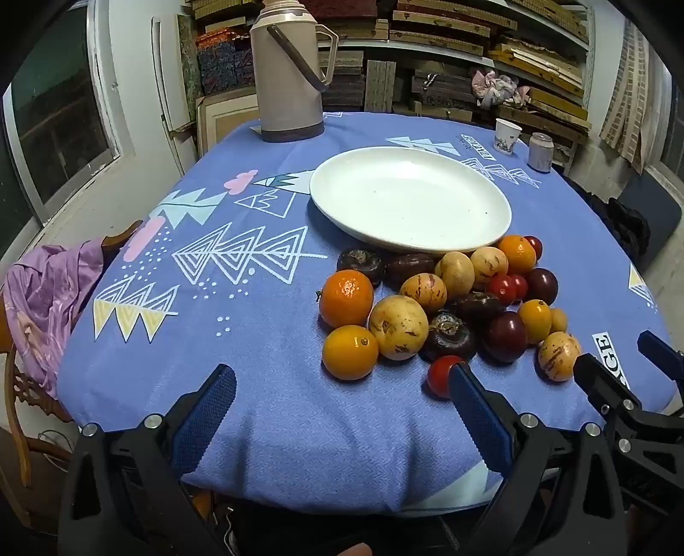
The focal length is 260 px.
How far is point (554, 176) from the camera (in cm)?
45.2
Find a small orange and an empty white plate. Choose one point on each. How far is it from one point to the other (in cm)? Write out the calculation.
Small orange: at (349, 351), depth ~ 16.3 cm
Empty white plate: at (410, 199), depth ~ 32.6 cm
Difference across the image ~ 18.1 cm
Depth difference = 32.6 - 16.3 = 16.3 cm
Total distance = sqrt(difference across the image**2 + depth difference**2) = sqrt(18.1**2 + 16.3**2) = 24.4 cm
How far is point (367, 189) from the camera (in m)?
0.338
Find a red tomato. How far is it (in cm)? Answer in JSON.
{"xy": [440, 375], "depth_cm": 15.7}
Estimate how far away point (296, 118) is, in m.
0.488
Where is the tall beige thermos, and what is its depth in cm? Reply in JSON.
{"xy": [290, 72], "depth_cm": 39.8}
